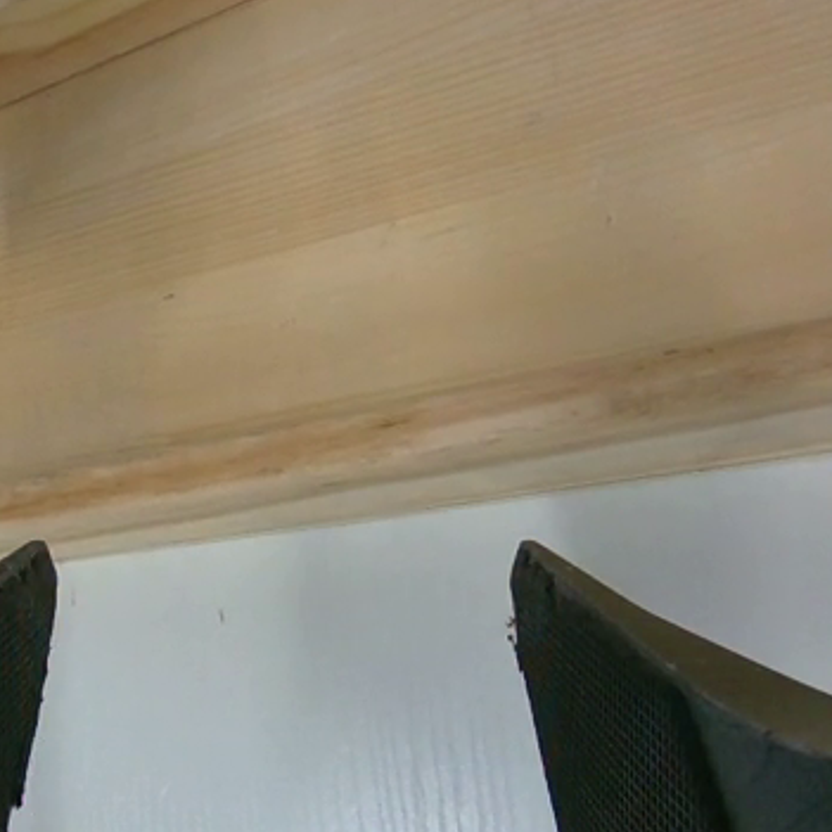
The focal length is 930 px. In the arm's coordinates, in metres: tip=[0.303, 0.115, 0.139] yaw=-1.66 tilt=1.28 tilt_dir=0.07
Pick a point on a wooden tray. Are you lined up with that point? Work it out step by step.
Wooden tray: at (352, 190)
Where the gripper would land if it went straight down: (511, 660)
Gap right in the image ~ -0.039 m
Gap up in the image ~ 0.162 m
Image right, in the arm's axes = (cos(yaw), sin(yaw)) = (cos(-1.66), sin(-1.66)) = (-0.089, -0.996)
Image up, in the arm's axes = (-sin(yaw), cos(yaw)) = (0.996, -0.089)
Move = gap right * image right + gap up * image up = -0.039 * (-0.089, -0.996) + 0.162 * (0.996, -0.089) = (0.165, 0.024) m
New position = tip + move = (0.303, 0.115) + (0.165, 0.024) = (0.468, 0.139) m
Length of the move = sqrt(0.165**2 + 0.024**2) = 0.167 m
Lined up (within 0.02 m)? 0.167 >= 0.02, so no
